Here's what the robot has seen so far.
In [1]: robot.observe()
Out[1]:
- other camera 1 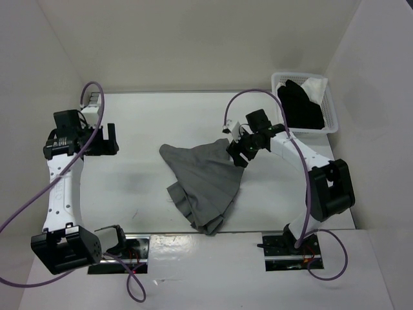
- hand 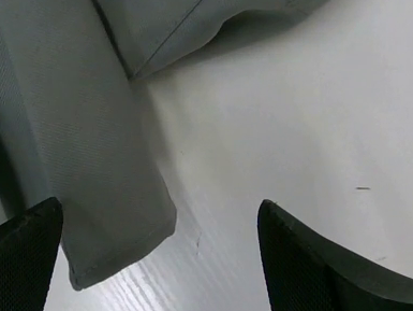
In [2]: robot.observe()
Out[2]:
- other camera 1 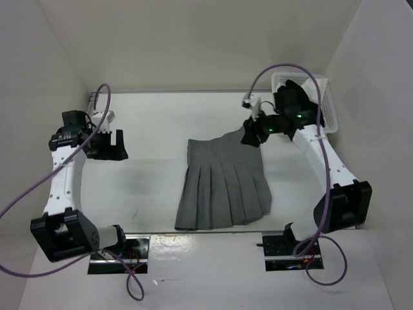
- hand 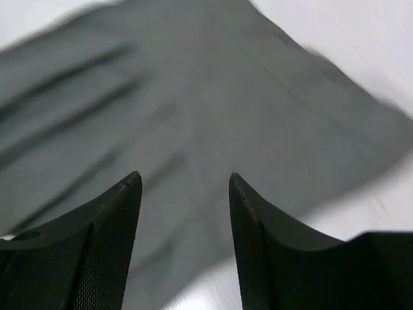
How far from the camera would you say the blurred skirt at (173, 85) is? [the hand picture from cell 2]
35.4 centimetres
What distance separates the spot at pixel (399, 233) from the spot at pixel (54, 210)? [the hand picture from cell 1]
20.1 centimetres
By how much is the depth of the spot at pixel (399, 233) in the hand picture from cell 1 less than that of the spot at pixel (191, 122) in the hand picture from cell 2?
10.3 centimetres
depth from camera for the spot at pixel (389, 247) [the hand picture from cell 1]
25.4 centimetres
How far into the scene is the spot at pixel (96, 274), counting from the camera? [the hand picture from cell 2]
8.4 centimetres
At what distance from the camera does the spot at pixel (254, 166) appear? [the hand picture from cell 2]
35.3 centimetres
